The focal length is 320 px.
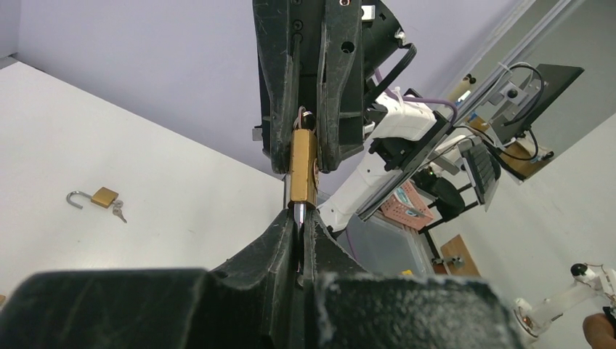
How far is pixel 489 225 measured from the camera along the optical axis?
257.3 centimetres

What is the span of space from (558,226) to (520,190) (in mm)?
429

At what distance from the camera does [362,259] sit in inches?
36.49

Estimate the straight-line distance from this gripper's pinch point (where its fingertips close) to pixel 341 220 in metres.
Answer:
0.534

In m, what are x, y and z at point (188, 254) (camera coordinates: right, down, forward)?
(-0.242, 0.150, 0.614)

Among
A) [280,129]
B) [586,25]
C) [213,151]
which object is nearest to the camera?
[280,129]

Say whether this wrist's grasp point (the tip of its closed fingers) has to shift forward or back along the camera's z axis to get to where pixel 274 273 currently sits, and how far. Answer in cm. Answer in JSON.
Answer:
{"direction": "back", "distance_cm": 7.5}

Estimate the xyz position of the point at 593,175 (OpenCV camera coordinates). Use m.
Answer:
(1.871, -0.016, 2.075)

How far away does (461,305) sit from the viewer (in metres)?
0.032

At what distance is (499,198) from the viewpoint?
2.612 metres

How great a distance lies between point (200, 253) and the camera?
63.1 cm

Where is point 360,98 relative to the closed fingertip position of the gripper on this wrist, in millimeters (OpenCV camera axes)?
(36, -68, 54)

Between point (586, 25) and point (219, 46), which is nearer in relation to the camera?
point (219, 46)

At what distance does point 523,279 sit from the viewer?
2.178m

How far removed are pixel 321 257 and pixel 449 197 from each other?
1.945 m

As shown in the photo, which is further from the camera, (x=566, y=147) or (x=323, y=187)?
(x=566, y=147)

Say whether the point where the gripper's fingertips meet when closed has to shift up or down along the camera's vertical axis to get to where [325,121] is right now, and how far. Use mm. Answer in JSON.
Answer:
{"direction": "up", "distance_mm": 44}

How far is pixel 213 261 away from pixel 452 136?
2.338 ft

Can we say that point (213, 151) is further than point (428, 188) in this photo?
No

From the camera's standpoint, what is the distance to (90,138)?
0.677 meters

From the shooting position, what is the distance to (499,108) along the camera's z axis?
845 mm

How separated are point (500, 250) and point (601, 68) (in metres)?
1.535

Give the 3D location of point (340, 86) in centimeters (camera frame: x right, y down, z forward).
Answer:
(1.5, -4.8, 16.3)

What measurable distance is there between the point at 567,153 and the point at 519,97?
2.008 meters

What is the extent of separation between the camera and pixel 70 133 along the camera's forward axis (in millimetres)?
656

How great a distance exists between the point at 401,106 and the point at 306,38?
27.0 centimetres

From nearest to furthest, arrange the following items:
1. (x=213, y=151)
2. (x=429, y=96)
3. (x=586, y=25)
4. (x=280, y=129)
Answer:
(x=280, y=129) < (x=213, y=151) < (x=429, y=96) < (x=586, y=25)
